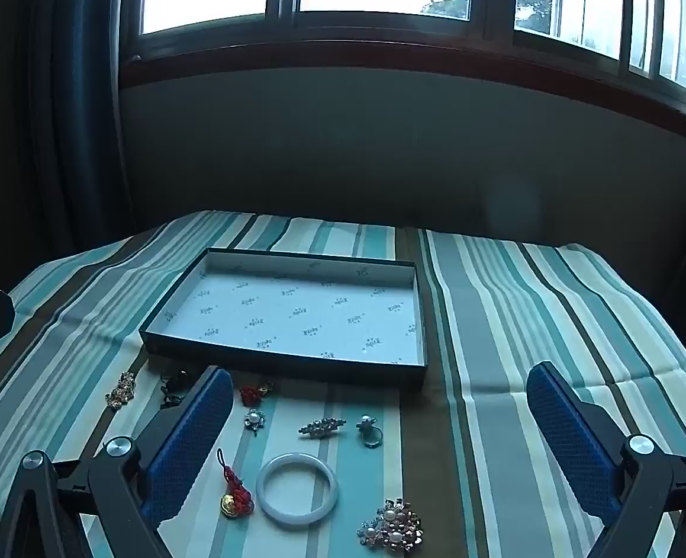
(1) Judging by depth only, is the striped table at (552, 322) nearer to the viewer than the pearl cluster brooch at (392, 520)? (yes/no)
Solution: No.
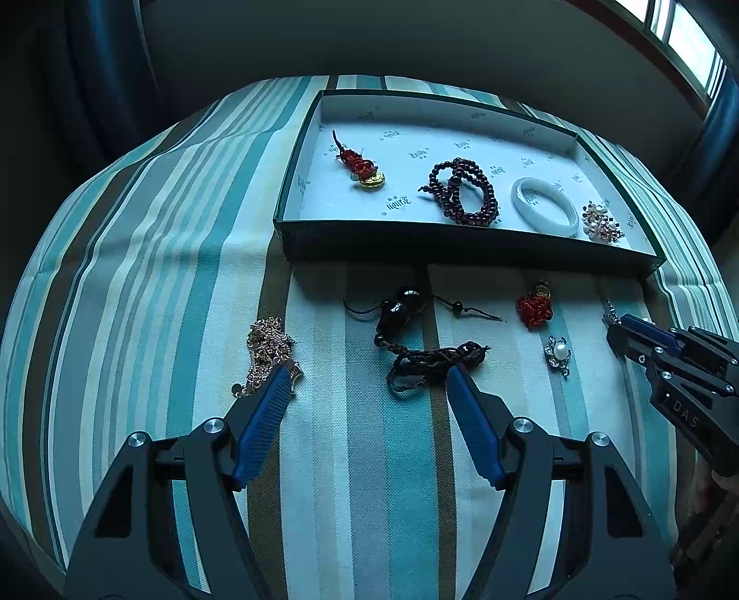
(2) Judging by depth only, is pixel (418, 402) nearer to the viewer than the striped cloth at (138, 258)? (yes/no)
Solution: Yes.
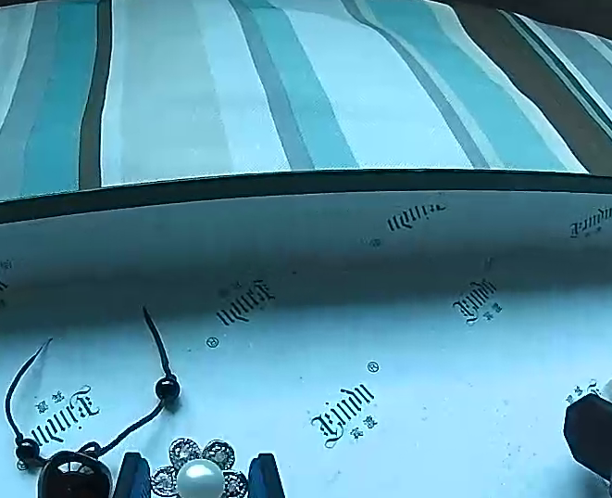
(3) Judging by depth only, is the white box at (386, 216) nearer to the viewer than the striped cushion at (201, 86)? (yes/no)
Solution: Yes.
